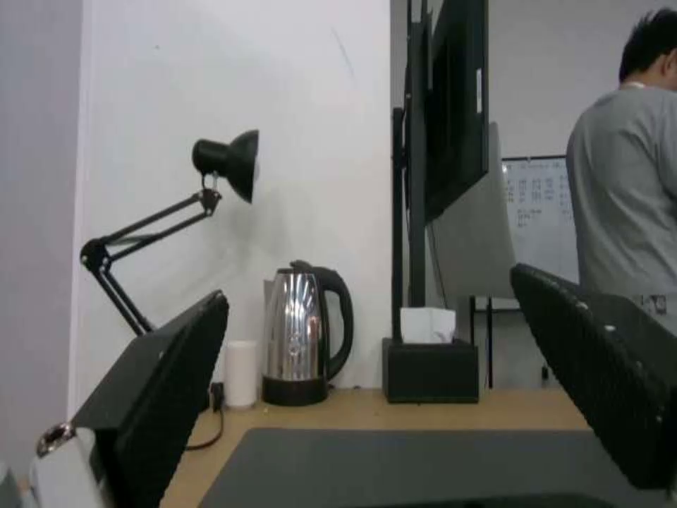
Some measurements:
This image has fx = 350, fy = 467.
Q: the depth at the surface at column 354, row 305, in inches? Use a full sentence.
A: The distance between the camera and the surface at column 354, row 305 comes out to 34.1 inches.
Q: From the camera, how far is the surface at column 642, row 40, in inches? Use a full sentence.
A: As far as I can tell, the surface at column 642, row 40 is 47.1 inches from the camera.
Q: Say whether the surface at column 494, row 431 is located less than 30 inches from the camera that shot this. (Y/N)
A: Y
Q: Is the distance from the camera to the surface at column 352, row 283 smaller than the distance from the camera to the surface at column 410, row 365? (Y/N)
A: N
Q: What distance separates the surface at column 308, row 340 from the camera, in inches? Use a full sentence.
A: Looking through the camera, the surface at column 308, row 340 is about 28.8 inches away.
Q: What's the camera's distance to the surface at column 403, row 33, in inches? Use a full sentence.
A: From the lens, the surface at column 403, row 33 is about 125.2 inches away.
